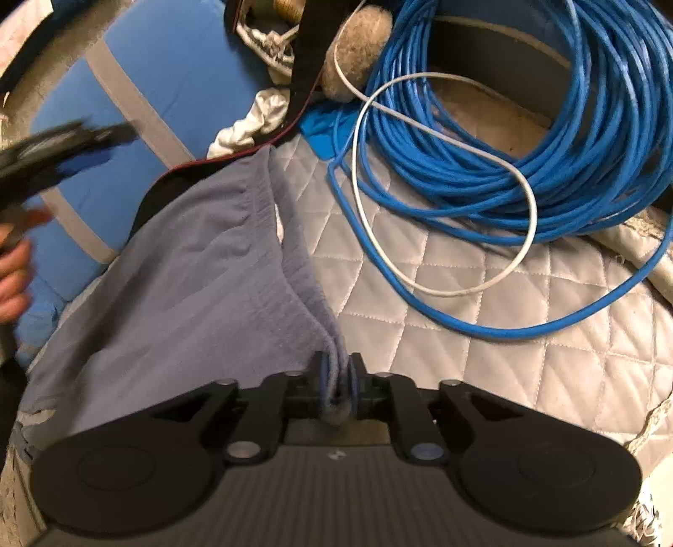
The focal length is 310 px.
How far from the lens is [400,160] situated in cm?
23.7

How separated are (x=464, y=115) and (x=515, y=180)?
135 millimetres

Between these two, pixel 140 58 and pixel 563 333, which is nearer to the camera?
pixel 563 333

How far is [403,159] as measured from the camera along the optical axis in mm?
236

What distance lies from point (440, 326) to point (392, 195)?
0.120m

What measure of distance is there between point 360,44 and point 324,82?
66 mm

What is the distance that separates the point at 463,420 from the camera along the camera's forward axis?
6.6cm

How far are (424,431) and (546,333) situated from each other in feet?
0.371

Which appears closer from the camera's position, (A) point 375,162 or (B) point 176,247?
(A) point 375,162

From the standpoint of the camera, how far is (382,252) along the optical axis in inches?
8.48

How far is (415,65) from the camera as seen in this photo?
231 millimetres

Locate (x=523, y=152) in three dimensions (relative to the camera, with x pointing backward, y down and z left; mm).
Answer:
(-203, -108, -152)

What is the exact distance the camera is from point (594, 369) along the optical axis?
124 mm

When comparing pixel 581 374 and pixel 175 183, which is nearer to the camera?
pixel 581 374

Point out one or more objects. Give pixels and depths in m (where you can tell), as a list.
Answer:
- coiled cable (547, 147)
- garment (202, 269): 0.260 m
- cushion (168, 84): 0.319 m
- thin cord (442, 211)
- quilted cover (461, 340): 0.166 m

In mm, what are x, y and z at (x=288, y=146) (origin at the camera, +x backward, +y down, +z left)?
(-344, -166, 55)

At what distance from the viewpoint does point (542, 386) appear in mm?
133

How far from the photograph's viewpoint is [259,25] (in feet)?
0.952
